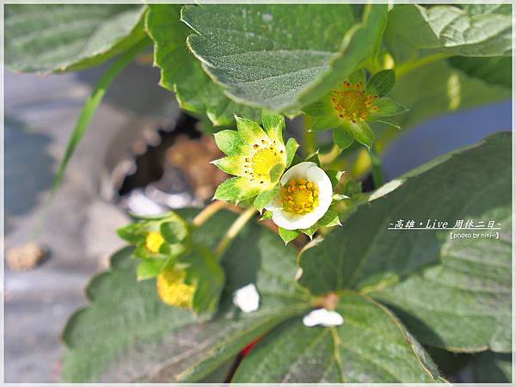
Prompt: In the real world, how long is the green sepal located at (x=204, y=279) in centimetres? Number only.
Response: 2.2

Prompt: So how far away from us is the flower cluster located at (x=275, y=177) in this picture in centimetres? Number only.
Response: 21.8

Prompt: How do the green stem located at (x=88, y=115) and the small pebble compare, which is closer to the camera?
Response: green stem

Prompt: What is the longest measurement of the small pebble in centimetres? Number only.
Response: 1.8

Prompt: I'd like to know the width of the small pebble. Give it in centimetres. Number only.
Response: 1.1

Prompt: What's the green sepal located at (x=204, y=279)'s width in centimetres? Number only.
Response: 1.2

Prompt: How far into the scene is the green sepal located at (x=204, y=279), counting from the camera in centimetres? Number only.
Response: 26.7

